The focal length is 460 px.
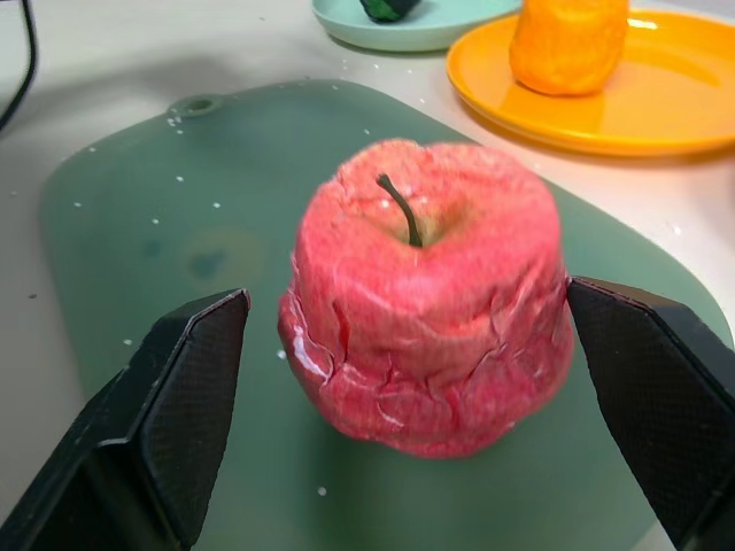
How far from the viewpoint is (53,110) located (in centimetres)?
31.8

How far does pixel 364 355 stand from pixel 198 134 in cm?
23.3

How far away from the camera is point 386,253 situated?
8.6 centimetres

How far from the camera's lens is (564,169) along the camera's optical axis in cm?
23.2

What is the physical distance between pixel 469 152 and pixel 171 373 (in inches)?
3.07

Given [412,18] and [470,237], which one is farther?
[412,18]

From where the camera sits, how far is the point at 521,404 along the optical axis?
0.092 m

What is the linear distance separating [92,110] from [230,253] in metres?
0.208

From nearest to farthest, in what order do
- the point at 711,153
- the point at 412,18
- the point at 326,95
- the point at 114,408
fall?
the point at 114,408, the point at 711,153, the point at 326,95, the point at 412,18

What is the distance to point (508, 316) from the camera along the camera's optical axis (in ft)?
0.273

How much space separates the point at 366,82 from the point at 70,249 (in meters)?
0.223

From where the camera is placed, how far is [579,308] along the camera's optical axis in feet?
0.316

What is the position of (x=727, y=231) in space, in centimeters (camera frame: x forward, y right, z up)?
(19.1, 15.6, 1.8)

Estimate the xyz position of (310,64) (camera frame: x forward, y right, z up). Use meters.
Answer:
(0.357, -0.040, 0.166)

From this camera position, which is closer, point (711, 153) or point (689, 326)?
point (689, 326)

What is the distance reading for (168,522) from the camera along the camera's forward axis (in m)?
0.062

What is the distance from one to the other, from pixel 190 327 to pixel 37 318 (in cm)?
14.5

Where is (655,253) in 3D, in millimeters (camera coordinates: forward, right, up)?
(181, 119, 9)

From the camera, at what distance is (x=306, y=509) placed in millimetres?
117

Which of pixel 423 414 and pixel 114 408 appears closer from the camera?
pixel 114 408

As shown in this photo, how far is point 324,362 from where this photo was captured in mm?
92

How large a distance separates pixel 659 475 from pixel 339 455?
78 millimetres

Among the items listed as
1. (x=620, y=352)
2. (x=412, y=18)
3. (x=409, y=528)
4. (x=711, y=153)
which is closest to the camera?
(x=620, y=352)
